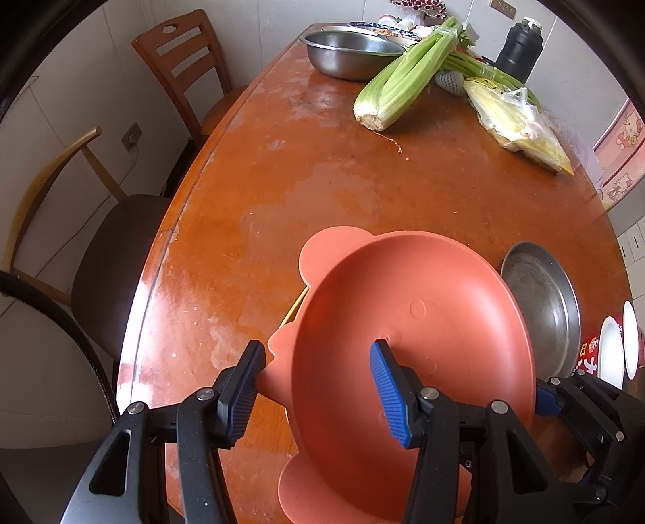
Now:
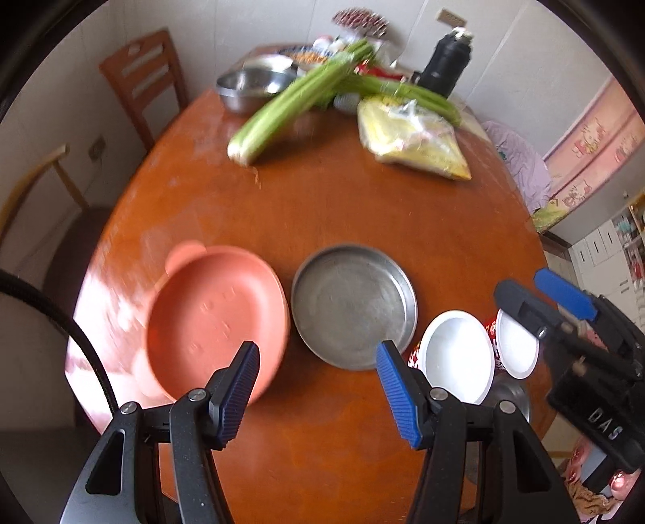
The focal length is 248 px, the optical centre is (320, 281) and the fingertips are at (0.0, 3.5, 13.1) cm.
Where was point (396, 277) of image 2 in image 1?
[558, 280]
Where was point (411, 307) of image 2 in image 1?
[574, 315]
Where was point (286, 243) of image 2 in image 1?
[461, 236]
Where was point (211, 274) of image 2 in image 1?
[400, 266]
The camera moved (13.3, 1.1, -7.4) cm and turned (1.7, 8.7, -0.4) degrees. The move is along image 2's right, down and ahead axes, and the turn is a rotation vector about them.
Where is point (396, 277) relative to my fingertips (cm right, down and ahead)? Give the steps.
Match in image 1: (558, 280)
Lens distortion: too large to triangulate
Depth ≈ 27.8 cm
Right of the camera ≈ 8.9 cm
Down from the camera ≈ -0.5 cm
From the fingertips = (right, down, depth) - fingertips = (8.9, -0.5, 27.8) - (0.0, 3.5, 13.1) = (8.9, -4.0, 14.7) cm
Between the fingers? no
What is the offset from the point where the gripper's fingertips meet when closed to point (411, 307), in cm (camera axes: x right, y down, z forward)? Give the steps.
Match in image 1: (574, 315)
Lens distortion: too large to triangulate
Depth ≈ 26.3 cm
Right of the camera ≈ 10.2 cm
Down from the camera ≈ 2.9 cm
From the fingertips = (right, down, depth) - fingertips = (10.2, 2.9, 26.3) - (0.0, 3.5, 13.1) = (10.2, -0.6, 13.2) cm
Between the fingers? no
